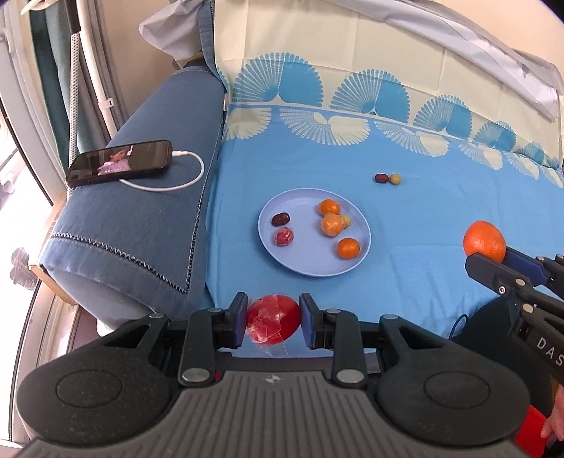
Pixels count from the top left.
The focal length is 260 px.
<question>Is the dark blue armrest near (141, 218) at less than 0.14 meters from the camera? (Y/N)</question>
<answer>N.</answer>
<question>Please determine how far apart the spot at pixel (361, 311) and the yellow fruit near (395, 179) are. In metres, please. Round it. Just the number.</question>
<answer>0.35</answer>
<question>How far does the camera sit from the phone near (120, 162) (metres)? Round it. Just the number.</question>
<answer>0.32</answer>
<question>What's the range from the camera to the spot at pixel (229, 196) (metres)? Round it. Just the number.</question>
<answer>0.51</answer>
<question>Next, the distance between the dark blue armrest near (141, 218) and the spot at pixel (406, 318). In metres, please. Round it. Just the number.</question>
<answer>0.41</answer>
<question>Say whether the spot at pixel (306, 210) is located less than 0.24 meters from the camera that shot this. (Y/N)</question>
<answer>N.</answer>
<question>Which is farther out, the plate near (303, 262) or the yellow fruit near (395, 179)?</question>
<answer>yellow fruit</answer>
